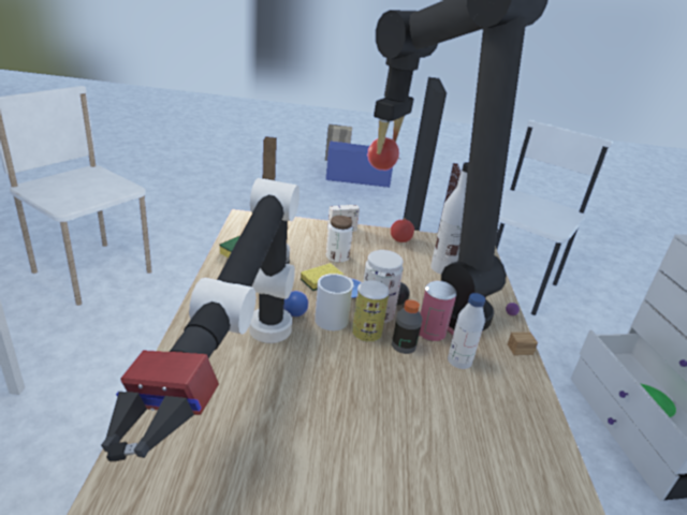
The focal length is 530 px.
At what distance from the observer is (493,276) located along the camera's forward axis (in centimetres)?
116.5

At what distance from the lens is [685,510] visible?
70.76 inches

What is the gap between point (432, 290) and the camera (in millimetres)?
1114

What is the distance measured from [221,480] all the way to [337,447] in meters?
0.20

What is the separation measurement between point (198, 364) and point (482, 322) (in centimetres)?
60.9

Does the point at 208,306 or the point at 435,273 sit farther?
the point at 435,273

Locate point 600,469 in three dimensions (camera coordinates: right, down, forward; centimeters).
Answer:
(93.4, 77.1, 190.9)

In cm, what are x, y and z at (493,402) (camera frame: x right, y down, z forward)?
(29.0, 28.2, 101.7)

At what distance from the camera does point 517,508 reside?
826mm

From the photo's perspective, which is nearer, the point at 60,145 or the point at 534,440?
the point at 534,440

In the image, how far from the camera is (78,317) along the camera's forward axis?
233.7 cm

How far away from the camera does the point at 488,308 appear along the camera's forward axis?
123.2 centimetres

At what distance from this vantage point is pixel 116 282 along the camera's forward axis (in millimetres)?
2586

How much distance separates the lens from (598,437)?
6.697 ft

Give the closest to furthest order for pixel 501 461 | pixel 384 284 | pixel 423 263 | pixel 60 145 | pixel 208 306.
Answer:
1. pixel 208 306
2. pixel 501 461
3. pixel 384 284
4. pixel 423 263
5. pixel 60 145

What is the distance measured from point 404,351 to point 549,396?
0.30m

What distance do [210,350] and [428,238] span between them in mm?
1001
